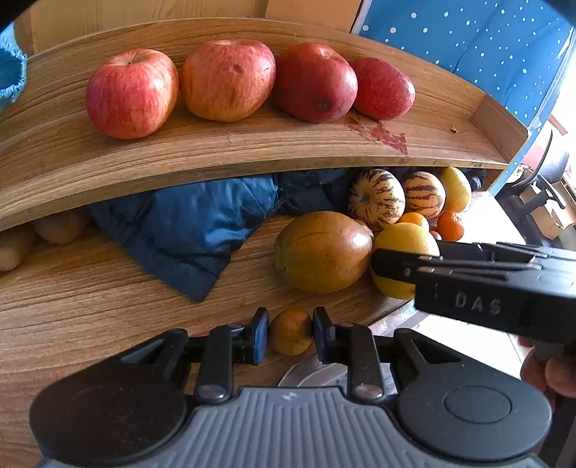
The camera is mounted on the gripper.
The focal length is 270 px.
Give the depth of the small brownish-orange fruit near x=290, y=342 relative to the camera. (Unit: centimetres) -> Approximately 14.4 cm.
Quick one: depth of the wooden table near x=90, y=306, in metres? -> Roughly 0.143 m.
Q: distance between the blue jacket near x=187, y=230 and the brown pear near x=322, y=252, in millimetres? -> Approximately 83 mm.
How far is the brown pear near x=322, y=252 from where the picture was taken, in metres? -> 0.160 m or so.
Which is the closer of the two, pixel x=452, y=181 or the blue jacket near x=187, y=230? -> the blue jacket near x=187, y=230
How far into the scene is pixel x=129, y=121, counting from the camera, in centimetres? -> The depth is 12.0 cm.
